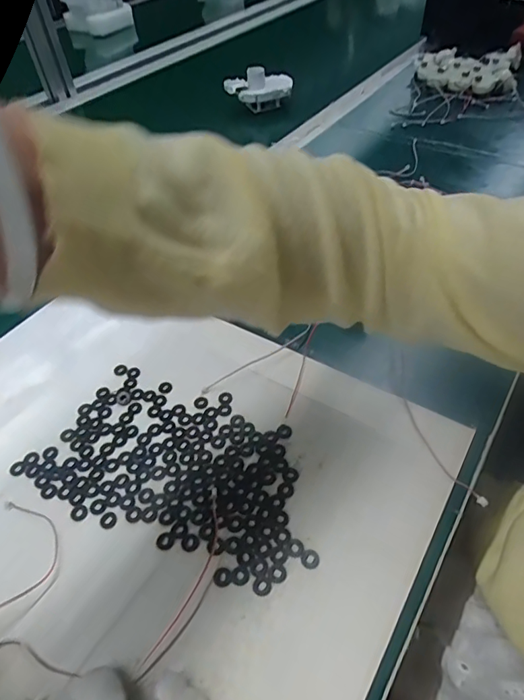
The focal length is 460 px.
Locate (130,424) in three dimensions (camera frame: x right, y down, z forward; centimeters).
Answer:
(-9.7, 5.5, 33.9)

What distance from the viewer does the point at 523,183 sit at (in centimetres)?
53.1

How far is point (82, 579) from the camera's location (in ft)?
0.887

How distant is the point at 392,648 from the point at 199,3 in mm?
1608

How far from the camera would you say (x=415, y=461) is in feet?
1.001

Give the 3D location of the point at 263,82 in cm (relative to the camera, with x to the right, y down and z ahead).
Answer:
(0.1, -39.3, 67.5)

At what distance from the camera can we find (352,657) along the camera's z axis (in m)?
0.238

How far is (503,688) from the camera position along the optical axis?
258 millimetres

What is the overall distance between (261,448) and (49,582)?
0.494 ft

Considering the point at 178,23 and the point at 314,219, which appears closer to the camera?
the point at 314,219

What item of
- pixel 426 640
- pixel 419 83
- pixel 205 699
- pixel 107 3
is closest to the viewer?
pixel 205 699

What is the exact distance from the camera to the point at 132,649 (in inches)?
9.64

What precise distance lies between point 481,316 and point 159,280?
14.9 cm

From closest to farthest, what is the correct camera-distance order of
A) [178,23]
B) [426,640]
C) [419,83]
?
[426,640] → [419,83] → [178,23]

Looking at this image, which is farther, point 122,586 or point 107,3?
point 107,3

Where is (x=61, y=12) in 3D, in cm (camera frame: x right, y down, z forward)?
(-46.6, -78.4, 106.7)

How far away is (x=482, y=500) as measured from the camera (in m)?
0.276

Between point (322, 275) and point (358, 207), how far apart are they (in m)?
0.037

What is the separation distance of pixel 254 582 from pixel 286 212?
0.203m

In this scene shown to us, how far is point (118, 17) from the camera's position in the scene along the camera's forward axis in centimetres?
105.6

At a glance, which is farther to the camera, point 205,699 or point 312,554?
point 312,554

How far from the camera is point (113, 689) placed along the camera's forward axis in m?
0.218

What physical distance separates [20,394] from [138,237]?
0.884 feet
